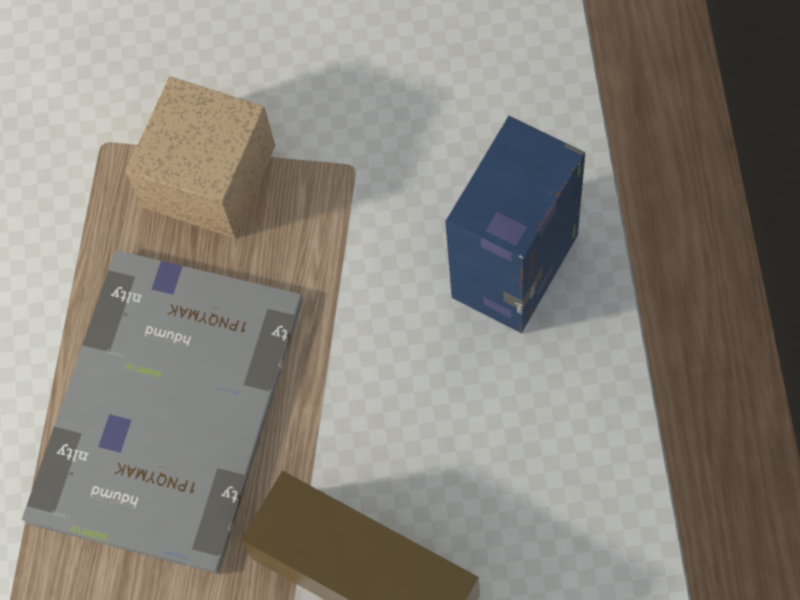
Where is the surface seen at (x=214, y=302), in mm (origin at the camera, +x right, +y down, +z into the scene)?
(-148, 2, 1484)

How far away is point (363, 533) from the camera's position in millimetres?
1355

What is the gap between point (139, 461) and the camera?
1.442m

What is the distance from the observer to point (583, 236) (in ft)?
4.920

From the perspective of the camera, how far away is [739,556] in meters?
2.324

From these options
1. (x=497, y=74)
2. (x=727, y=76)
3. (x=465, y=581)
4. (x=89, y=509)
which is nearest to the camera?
(x=465, y=581)

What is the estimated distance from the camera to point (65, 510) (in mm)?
1431

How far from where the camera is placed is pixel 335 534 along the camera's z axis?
1.356 m

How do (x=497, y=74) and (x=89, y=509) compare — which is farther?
(x=497, y=74)

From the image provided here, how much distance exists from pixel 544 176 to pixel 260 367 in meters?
0.283

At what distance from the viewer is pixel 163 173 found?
1.457 metres

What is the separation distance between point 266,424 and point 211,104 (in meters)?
0.257

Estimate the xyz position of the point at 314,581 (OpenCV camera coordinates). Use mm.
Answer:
(-62, 204, 1348)

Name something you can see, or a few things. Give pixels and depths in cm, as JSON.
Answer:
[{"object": "block", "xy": [346, 551], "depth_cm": 135.1}, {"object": "box", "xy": [201, 156], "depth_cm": 146.0}]

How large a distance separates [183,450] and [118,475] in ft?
0.175

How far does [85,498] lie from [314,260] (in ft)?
0.864

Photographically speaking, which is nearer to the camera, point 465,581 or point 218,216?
point 465,581

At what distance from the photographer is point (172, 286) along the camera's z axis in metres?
1.491
